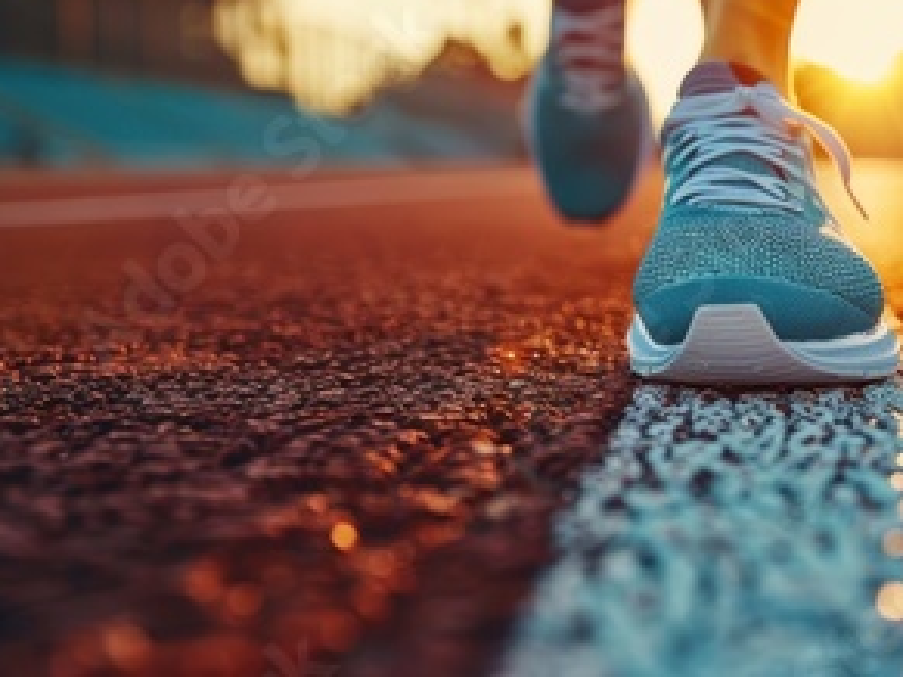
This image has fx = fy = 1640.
### Estimate the distance from the camera to the teal running shoe located at (752, 253). Measure in centimeters. A rough figure will do. Format: JSON
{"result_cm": 66}

### Check whether the width of the teal running shoe located at (752, 253) is under 7 cm. Format: JSON
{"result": false}

### The shoe laces located at (755, 141) are how far from the white shoe sole located at (758, 352) (centimeters)? A rough figure will do. Format: JSON
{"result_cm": 14}

### In this image, which is closer: the shoe laces located at (755, 141) or the white shoe sole located at (758, 352)? Format: JSON
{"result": "white shoe sole"}

